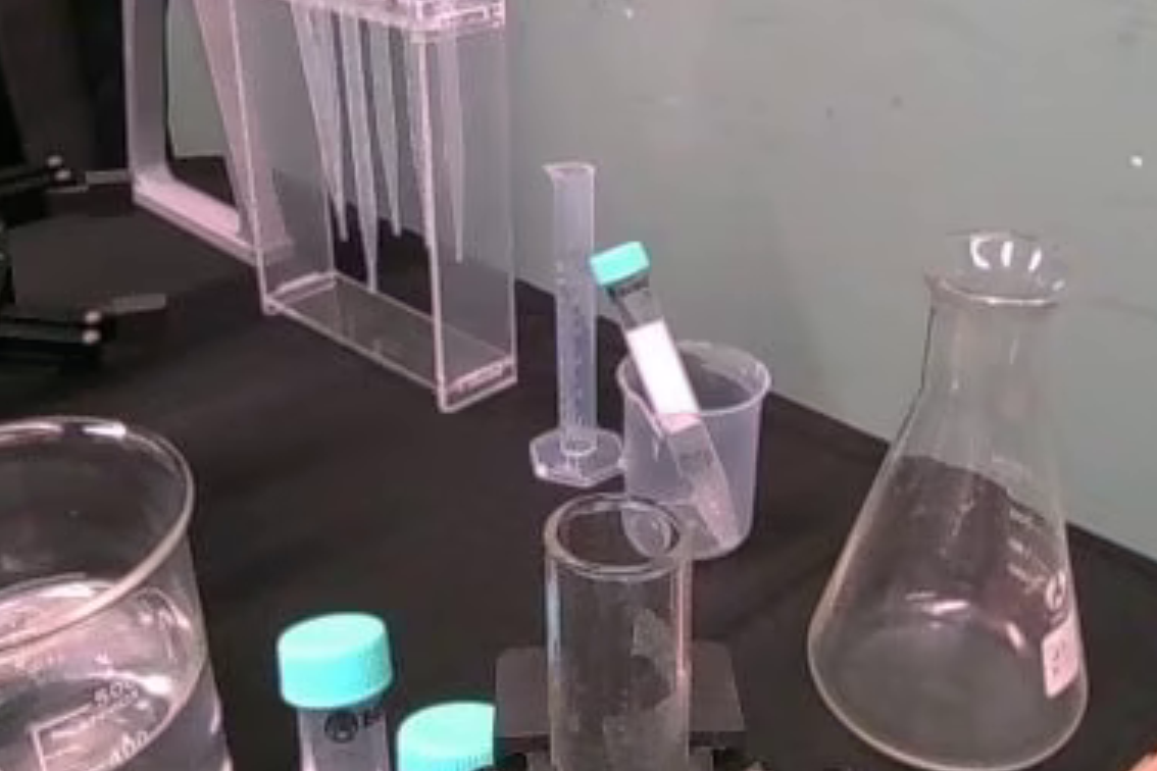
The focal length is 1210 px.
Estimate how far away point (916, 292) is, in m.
0.806
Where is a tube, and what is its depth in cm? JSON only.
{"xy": [613, 549], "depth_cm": 15.1}
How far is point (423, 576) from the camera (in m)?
0.449
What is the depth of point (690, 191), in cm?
94.3
